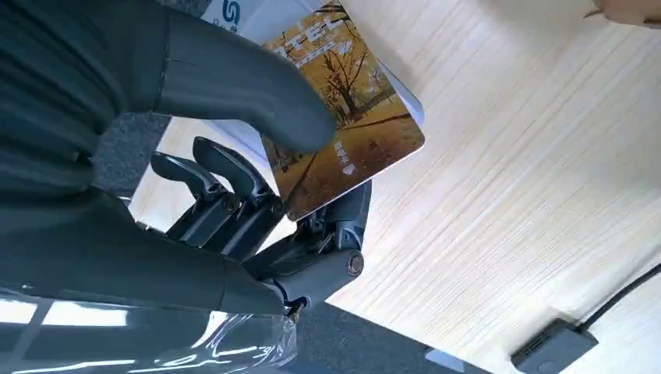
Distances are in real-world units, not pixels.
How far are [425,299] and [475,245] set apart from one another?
68mm

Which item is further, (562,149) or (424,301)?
(424,301)

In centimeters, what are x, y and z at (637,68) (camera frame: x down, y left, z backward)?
(-7.9, -19.8, -21.6)

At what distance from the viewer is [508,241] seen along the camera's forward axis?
0.282m

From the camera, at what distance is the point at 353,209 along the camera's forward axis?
0.126 meters

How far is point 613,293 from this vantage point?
1.064 ft

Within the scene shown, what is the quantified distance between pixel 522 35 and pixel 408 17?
0.072m

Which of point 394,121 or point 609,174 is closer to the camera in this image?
point 394,121

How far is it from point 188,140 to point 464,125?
0.591ft

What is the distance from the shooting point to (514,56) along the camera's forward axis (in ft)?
0.672

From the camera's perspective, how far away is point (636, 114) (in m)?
0.233

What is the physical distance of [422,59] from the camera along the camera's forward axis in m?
0.200

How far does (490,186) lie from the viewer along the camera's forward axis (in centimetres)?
25.2

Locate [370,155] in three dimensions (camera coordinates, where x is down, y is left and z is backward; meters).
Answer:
(-0.012, -0.014, -0.117)

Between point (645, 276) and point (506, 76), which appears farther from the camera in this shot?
point (645, 276)

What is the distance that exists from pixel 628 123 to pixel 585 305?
0.629ft

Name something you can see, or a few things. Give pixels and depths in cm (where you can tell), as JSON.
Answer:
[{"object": "card", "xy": [351, 132]}, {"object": "sensor", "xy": [553, 349], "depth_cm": 33.4}]

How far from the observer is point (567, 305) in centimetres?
32.8
